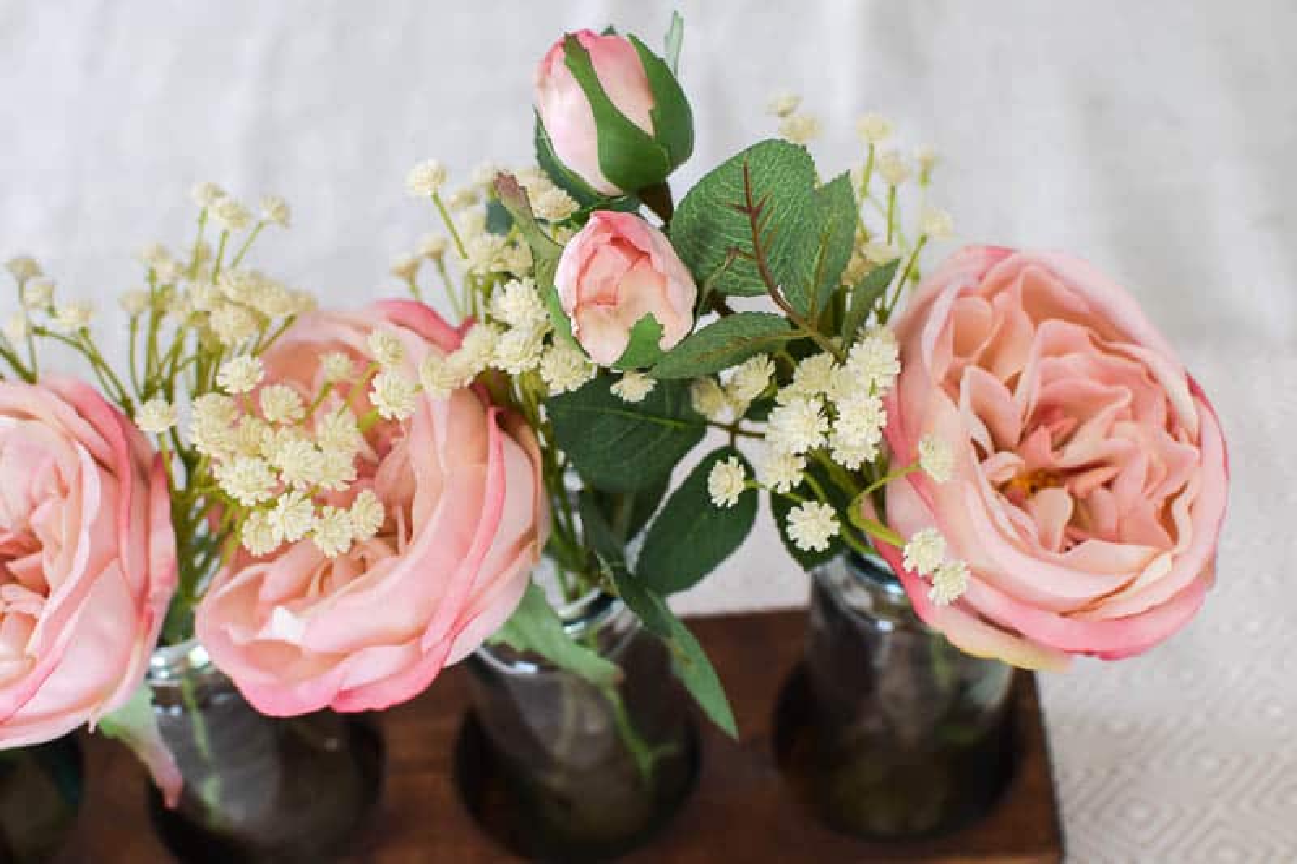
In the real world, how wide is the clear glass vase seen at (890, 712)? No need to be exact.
Roughly 0.06 metres.
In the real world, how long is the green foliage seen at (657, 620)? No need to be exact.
Approximately 0.06 metres.
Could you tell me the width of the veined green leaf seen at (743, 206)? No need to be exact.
About 0.03 metres.
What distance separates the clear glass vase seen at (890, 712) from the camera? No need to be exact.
The depth is 0.54 metres.
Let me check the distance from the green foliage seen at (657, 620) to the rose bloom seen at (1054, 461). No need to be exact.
0.09 metres
